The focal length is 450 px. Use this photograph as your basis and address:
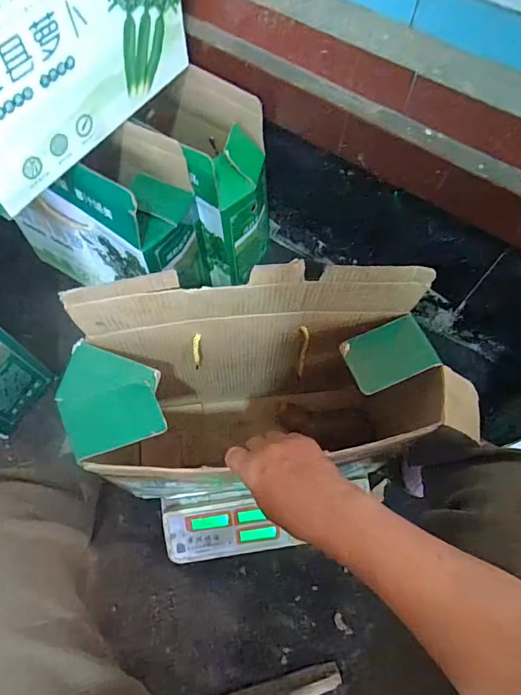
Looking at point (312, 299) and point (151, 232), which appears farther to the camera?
point (151, 232)

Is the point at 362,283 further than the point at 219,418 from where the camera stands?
No

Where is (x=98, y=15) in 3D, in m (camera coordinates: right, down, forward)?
(-0.174, -0.356, 0.487)

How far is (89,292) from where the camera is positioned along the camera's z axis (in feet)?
1.33

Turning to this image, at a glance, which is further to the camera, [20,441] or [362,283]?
[20,441]

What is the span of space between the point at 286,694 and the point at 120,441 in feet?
1.55

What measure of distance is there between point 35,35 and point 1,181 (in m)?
0.15

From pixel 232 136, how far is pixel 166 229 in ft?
0.54

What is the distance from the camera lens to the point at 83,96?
52.5cm

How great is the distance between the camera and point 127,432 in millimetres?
454

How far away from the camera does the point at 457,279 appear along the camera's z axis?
0.74 meters

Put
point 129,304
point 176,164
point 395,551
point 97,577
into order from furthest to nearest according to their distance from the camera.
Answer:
point 97,577
point 176,164
point 129,304
point 395,551

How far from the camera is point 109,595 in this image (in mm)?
693

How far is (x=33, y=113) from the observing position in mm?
485

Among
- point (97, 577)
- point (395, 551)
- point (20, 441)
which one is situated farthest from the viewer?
point (20, 441)

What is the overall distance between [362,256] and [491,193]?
294 millimetres

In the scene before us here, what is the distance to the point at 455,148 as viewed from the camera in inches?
21.31

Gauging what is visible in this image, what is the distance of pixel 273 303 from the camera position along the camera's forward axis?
0.47 m

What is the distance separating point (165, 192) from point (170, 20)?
248mm

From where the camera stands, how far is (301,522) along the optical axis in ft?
1.16

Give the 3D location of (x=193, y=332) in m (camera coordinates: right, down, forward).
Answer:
(-0.075, -0.017, 0.507)

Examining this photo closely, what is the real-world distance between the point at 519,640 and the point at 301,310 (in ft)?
1.06

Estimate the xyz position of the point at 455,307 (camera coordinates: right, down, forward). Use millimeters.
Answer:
(338, -69, 783)
